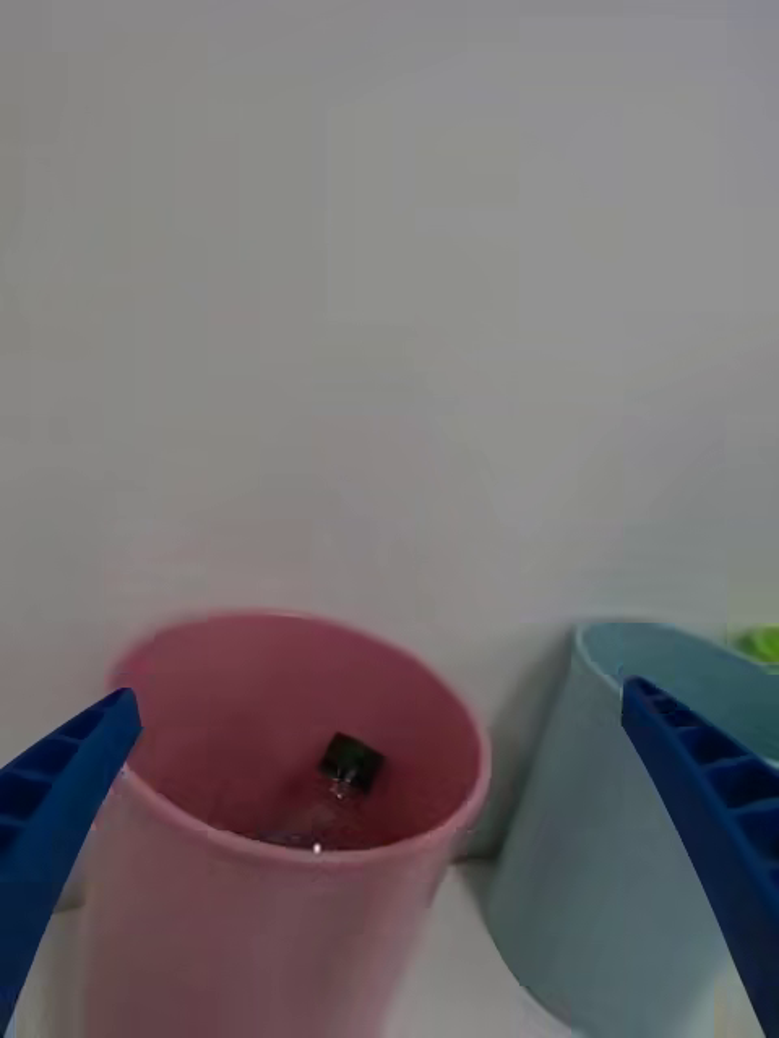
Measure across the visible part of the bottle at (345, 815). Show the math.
Actual size ≈ 4.9 cm
Edges: (302, 782), (369, 834)
Apparent size = sqrt((369 - 302)^2 + (834 - 782)^2) = 85 px
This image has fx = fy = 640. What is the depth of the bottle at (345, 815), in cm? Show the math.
Depth = focal length * actual size / apparent size = 640 * 4.9 / 85 = 36.9 cm
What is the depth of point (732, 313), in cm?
40.3
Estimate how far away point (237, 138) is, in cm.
28.7
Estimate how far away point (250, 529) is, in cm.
35.1
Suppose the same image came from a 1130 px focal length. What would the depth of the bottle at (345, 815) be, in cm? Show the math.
Depth = focal length * actual size / apparent size = 1130 * 4.9 / 85 = 65.1 cm
